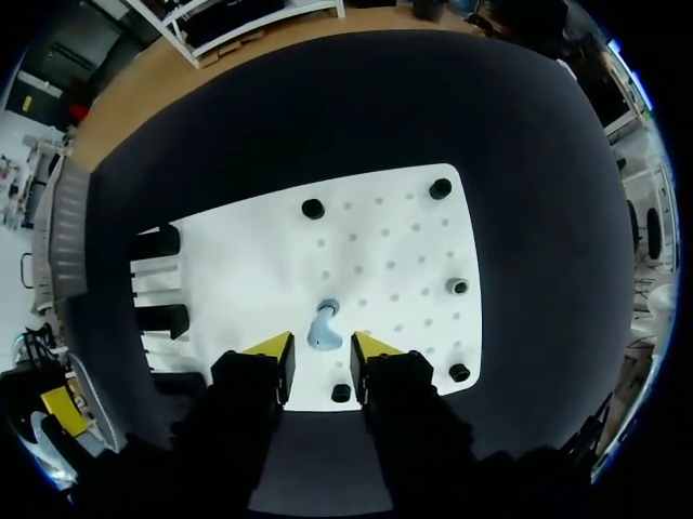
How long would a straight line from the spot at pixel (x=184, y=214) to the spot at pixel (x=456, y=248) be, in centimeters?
20.9 centimeters
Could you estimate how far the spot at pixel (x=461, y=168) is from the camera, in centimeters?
13.6 centimeters
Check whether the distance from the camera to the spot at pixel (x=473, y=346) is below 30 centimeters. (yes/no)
yes
